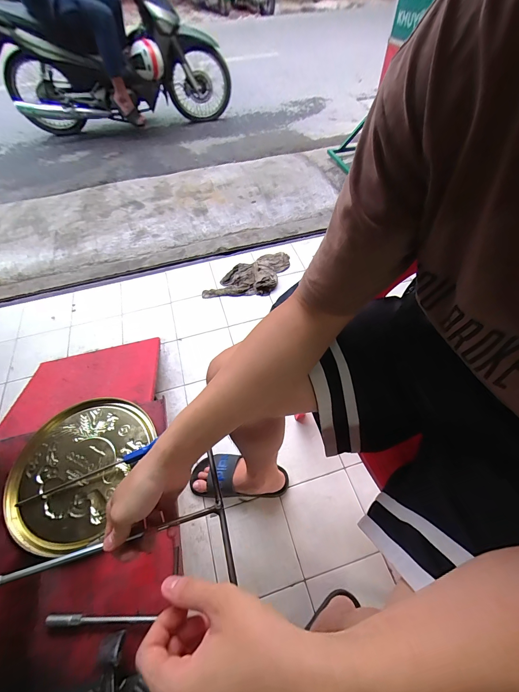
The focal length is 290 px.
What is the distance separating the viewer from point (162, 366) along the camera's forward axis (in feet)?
3.42

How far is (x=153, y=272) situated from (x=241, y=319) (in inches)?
20.35

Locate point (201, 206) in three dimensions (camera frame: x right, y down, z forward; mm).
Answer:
(-342, -822, 1726)

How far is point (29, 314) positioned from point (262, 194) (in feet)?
4.48

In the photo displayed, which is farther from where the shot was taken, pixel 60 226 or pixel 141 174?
pixel 141 174

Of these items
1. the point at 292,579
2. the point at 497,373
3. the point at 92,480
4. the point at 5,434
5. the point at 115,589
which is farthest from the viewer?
the point at 5,434

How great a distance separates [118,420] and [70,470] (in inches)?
4.46

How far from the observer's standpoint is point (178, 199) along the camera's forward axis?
1784 millimetres

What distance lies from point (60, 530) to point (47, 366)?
0.74m

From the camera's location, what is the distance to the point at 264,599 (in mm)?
680

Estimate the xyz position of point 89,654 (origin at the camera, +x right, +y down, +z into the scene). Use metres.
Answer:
(-0.234, 0.424, 0.406)

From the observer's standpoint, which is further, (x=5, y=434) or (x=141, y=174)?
(x=141, y=174)

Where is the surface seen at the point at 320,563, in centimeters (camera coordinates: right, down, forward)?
(14.7, 52.6, 71.4)

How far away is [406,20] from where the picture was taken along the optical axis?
140.2 centimetres

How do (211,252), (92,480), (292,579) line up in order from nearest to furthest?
(92,480)
(292,579)
(211,252)

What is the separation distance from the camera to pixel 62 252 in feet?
4.86

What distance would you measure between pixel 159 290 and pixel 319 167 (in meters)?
1.43

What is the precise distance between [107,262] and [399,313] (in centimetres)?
146.5

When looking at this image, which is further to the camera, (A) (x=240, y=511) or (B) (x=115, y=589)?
(A) (x=240, y=511)

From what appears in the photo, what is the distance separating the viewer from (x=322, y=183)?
5.887ft

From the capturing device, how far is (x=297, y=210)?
1.64 metres

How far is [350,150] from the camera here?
198.8cm

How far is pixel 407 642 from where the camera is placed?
7.63 inches
